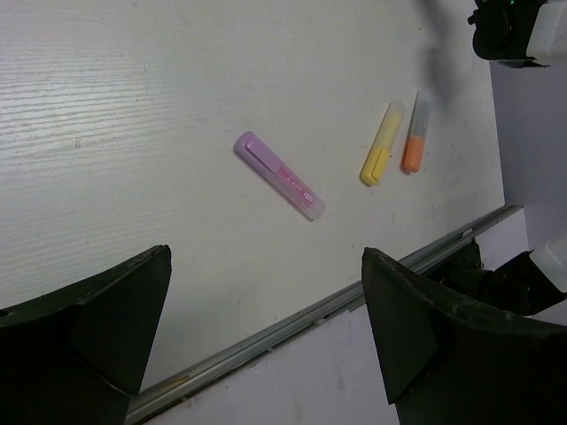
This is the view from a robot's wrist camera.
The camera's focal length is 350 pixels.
Stitching this image onto the right end of a panorama, would the yellow highlighter located at <376, 161> sit nearer the stitch line than the far edge? no
Suppose the yellow highlighter located at <376, 161> leans over sideways onto the purple highlighter located at <251, 148>. Which side of the yellow highlighter located at <376, 161> should be propped, left or right, camera's view? left
